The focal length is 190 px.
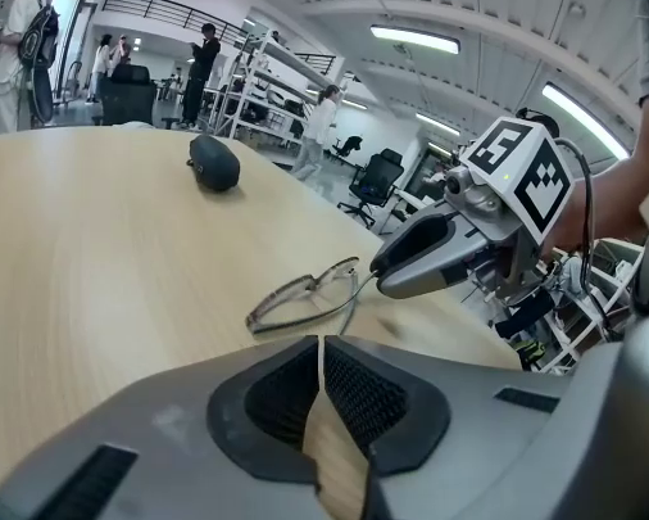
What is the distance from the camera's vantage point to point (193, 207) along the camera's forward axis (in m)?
0.213

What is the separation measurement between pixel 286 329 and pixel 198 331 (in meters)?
0.068

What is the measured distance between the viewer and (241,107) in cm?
199.5

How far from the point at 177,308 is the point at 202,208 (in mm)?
149

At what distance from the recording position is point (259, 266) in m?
0.194

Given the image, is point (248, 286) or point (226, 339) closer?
point (226, 339)

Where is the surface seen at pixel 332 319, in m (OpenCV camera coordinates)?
(0.008, 0.057, 0.185)

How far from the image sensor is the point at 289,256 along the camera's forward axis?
228mm

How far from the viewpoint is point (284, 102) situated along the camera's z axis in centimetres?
245.0

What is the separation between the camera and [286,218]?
29.4cm

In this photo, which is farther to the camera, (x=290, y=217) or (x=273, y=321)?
(x=290, y=217)

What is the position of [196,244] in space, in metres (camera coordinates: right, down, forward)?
(-0.130, -0.014, 0.175)

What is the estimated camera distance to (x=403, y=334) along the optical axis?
0.682 ft

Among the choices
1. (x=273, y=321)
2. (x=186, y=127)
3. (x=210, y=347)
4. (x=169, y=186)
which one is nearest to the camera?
(x=210, y=347)

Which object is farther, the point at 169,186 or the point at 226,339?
the point at 169,186

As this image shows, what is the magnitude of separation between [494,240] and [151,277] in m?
0.264

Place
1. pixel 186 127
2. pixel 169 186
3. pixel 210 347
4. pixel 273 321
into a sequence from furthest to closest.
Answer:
1. pixel 186 127
2. pixel 169 186
3. pixel 273 321
4. pixel 210 347

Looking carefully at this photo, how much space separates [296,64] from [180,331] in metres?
3.752

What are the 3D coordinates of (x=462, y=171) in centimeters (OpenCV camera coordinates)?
(12.0, -7.4, 13.7)

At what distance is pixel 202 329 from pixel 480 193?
24.2 centimetres

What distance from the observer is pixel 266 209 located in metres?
0.289

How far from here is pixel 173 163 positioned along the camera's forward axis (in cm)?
27.3

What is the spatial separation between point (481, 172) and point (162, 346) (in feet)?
0.886
